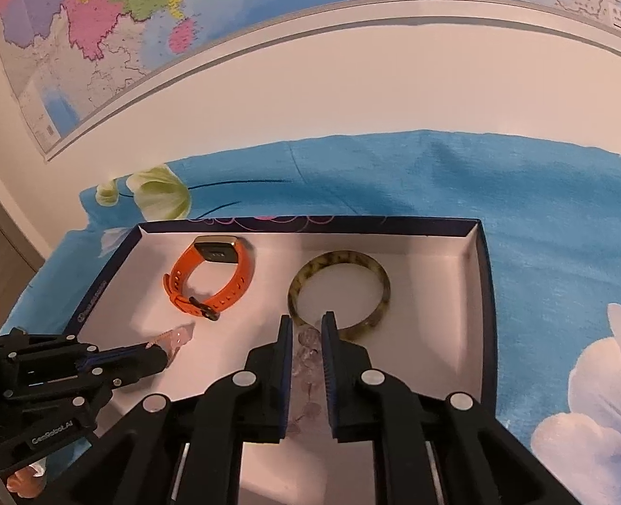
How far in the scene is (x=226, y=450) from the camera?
46 mm

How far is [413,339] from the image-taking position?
14.3 centimetres

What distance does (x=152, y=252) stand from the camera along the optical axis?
0.852 feet

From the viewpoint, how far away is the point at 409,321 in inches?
5.92

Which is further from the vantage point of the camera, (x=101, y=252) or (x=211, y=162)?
(x=101, y=252)

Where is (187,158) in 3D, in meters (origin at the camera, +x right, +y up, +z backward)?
(-0.141, 0.108, -0.299)

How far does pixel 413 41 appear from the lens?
15.8cm

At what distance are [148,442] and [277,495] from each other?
0.098 m

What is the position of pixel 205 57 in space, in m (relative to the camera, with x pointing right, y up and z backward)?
(-0.094, 0.177, -0.207)

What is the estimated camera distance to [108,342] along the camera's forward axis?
0.195 metres

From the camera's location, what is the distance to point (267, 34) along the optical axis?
0.182 m

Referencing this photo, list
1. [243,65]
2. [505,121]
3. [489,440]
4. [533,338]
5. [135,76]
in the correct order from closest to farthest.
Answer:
[489,440] → [533,338] → [505,121] → [243,65] → [135,76]

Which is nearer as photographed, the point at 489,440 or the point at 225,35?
the point at 489,440

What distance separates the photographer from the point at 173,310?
0.663 ft

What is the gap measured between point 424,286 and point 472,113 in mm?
142

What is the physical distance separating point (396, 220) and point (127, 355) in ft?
0.601

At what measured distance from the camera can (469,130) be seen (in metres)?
0.191

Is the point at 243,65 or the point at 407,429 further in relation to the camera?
the point at 243,65

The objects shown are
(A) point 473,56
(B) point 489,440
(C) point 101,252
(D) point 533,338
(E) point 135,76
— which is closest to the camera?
(B) point 489,440

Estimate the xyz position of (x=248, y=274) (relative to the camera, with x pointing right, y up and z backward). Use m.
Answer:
(-0.043, -0.015, -0.196)

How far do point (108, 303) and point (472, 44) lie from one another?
1.212ft

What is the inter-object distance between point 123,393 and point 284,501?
0.139 metres
